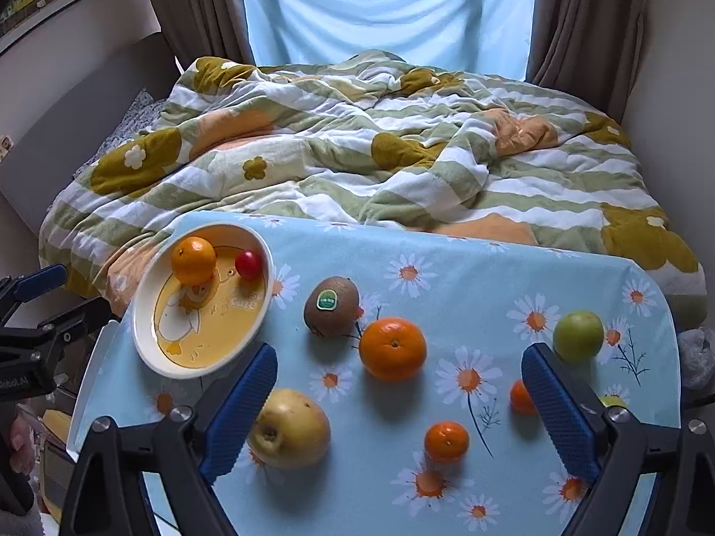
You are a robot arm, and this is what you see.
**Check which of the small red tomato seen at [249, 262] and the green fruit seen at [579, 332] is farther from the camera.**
The small red tomato

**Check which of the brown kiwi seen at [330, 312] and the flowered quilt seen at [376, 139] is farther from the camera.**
The flowered quilt

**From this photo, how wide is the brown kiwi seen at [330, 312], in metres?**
~0.051 m

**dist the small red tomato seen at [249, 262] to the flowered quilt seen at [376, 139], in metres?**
~0.499 m

